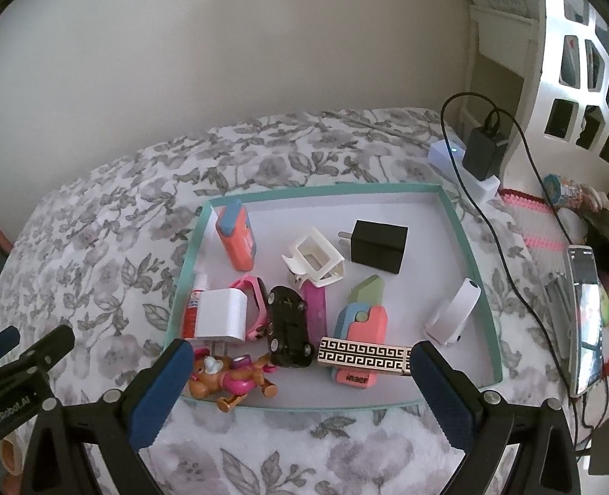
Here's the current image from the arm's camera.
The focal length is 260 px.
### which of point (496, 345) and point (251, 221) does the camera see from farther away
Point (251, 221).

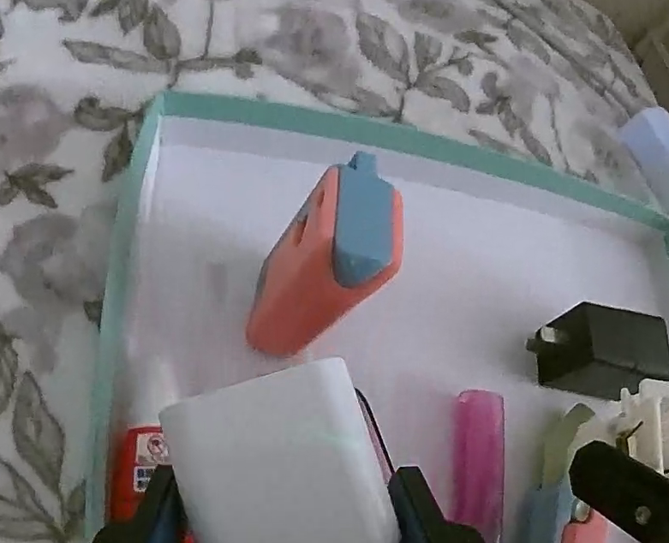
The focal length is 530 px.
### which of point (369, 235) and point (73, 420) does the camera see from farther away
Point (73, 420).

